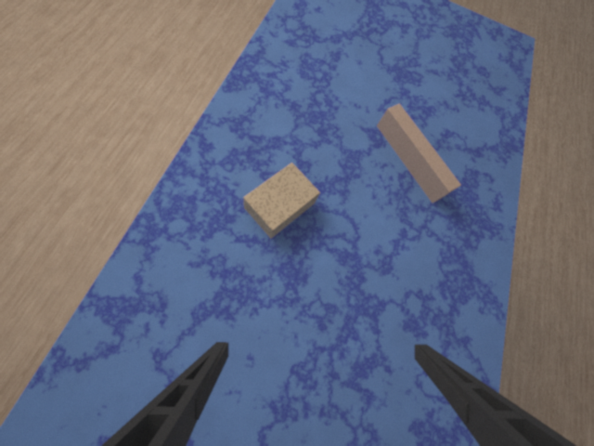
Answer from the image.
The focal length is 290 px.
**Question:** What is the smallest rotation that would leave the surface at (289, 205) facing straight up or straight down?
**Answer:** 0 degrees

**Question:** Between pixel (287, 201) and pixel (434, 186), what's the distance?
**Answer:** 22.0 cm

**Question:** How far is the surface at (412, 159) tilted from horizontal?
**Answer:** 90 degrees

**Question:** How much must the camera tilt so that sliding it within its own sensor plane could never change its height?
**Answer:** 21 degrees

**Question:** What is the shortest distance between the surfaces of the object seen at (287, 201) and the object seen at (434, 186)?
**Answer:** 16.3 cm

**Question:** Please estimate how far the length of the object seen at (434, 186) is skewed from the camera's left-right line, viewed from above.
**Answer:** 60 degrees

